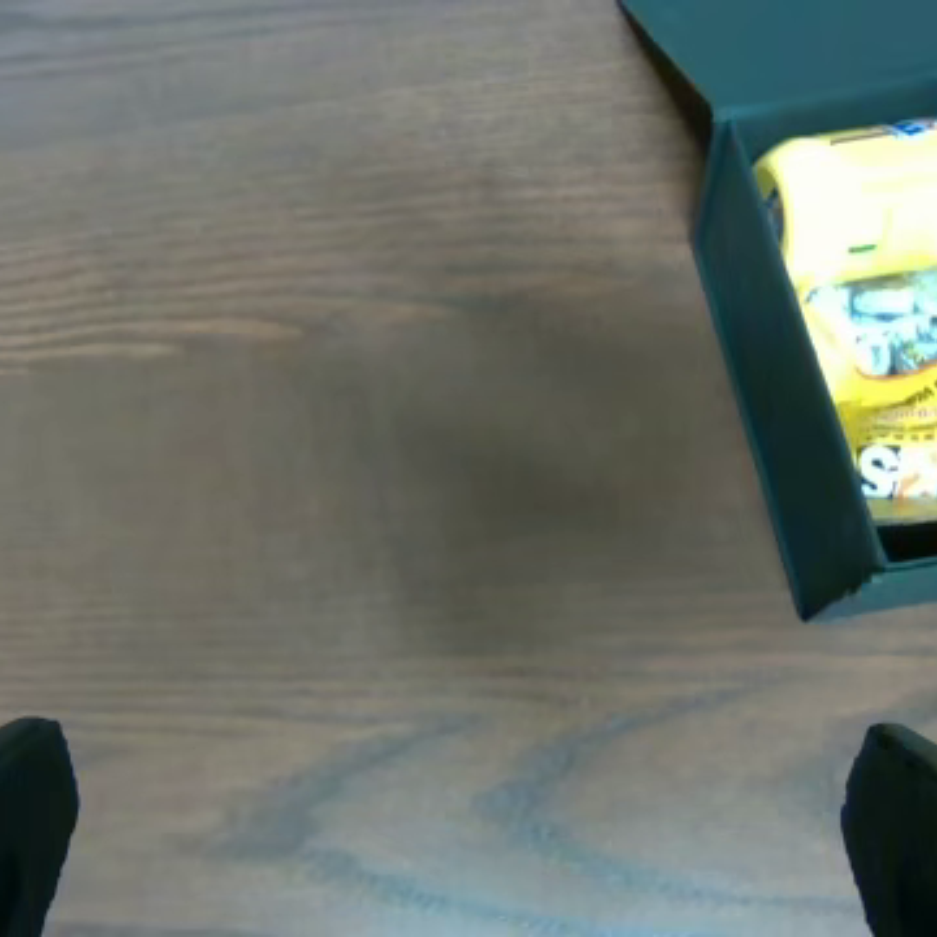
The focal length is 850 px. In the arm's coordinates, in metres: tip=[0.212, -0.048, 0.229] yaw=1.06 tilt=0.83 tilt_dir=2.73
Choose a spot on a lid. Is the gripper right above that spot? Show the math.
Lid: pixel (761, 50)
Spot straight below the gripper: (518, 789)
Error right in the image: about 0.108 m
Error up in the image: about 0.286 m
Image right, in the arm's axes = (cos(yaw), sin(yaw)) = (cos(1.06), sin(1.06)) = (0.489, 0.872)
Image up, in the arm's axes = (-sin(yaw), cos(yaw)) = (-0.872, 0.489)
Move = error right * image right + error up * image up = 0.108 * (0.489, 0.872) + 0.286 * (-0.872, 0.489) = (-0.197, 0.234) m
Goal = tip + move = (0.212, -0.048) + (-0.197, 0.234) = (0.015, 0.186) m
Distance to move = sqrt((-0.197)^2 + 0.234^2) = 0.306 m
Lined up (within 0.02 m)? 0.306 >= 0.02, so no
